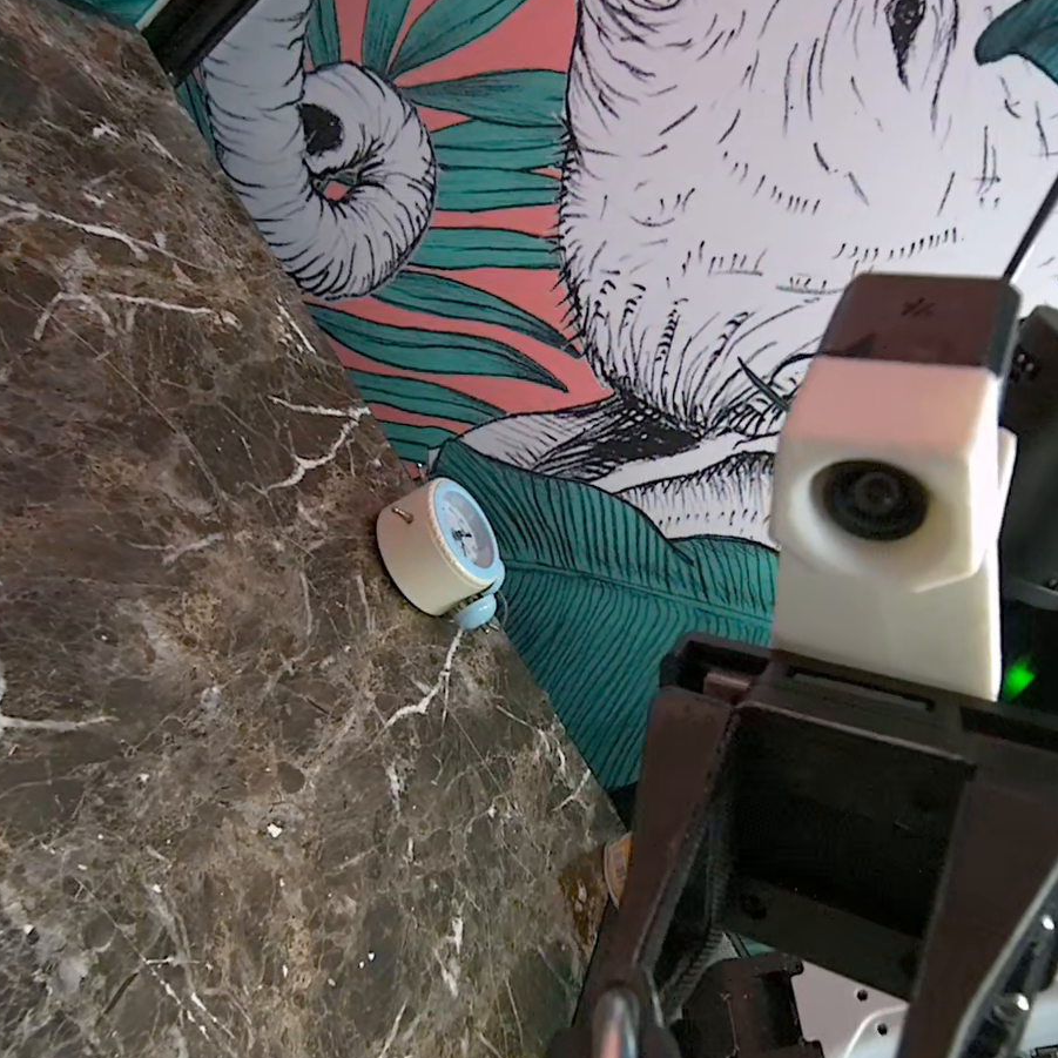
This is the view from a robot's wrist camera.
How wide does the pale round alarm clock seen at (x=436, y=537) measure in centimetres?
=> 8.1 cm.
